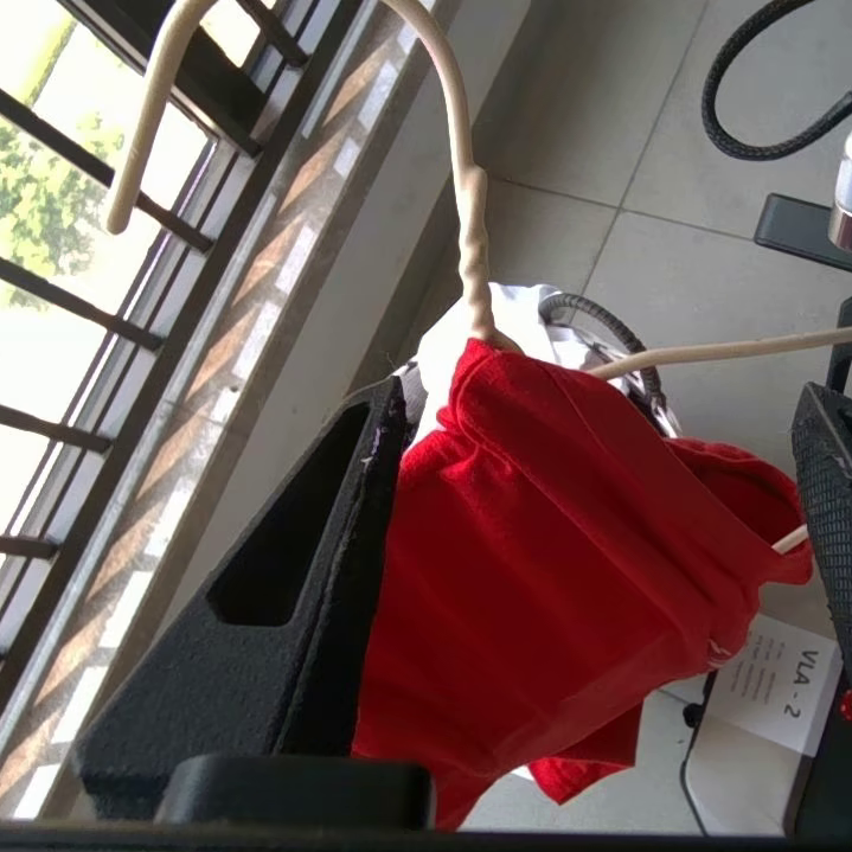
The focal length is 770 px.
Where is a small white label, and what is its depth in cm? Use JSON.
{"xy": [775, 683], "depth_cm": 69.9}
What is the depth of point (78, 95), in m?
0.821
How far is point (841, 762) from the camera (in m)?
0.674
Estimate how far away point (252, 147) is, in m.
0.929
